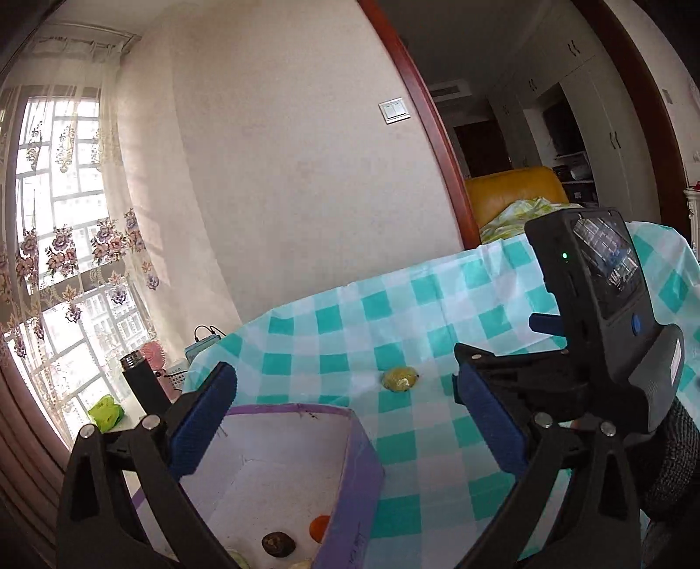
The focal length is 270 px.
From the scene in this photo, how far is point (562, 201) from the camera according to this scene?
1171 mm

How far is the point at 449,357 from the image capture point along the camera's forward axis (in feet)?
1.577

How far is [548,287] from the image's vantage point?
0.106 metres

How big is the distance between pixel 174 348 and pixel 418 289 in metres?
1.068

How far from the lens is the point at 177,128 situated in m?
0.715

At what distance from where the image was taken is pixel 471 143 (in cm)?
381.8

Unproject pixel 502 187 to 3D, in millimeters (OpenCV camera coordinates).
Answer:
(879, -574, 1287)

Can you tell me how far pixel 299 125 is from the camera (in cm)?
86.1

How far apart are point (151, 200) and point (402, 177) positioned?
0.970 m

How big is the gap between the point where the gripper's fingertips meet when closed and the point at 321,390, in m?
0.362

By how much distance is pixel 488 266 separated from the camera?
1.724 feet

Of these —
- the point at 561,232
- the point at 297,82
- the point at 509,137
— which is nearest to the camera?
the point at 561,232

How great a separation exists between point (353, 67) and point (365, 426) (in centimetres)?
109.2

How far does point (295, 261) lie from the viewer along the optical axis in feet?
3.379

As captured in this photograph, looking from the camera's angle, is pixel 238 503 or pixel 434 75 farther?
pixel 434 75

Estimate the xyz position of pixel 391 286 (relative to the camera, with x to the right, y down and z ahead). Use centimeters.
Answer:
(9.0, -0.5, 57.0)

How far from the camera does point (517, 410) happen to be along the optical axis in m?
0.068

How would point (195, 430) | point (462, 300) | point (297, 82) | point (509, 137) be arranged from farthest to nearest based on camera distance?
point (509, 137) → point (297, 82) → point (462, 300) → point (195, 430)

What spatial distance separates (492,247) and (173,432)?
2.004ft

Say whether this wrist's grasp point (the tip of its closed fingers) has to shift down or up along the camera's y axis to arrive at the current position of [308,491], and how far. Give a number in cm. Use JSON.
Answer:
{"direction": "down", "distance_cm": 23.8}

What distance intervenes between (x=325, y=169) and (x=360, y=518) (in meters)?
0.962

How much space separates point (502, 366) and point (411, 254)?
0.822m

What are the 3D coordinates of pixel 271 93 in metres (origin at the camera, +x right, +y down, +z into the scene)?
(-0.310, -0.776, 0.834)

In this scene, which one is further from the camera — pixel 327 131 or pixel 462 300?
pixel 327 131

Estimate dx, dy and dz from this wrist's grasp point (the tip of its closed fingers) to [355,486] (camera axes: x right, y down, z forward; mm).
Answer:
(6, 145, 66)

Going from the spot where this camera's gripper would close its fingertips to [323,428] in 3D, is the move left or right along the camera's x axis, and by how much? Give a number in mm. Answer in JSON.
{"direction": "left", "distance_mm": 32}
